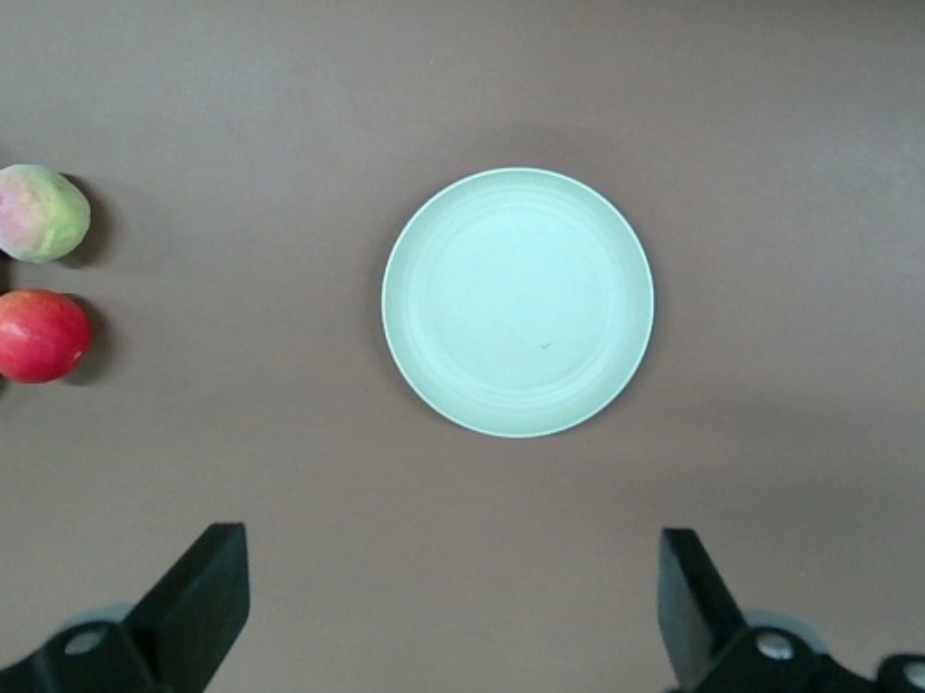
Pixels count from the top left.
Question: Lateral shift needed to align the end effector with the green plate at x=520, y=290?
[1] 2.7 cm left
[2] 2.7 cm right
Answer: 2

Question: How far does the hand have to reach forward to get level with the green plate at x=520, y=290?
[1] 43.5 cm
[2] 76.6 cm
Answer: 1

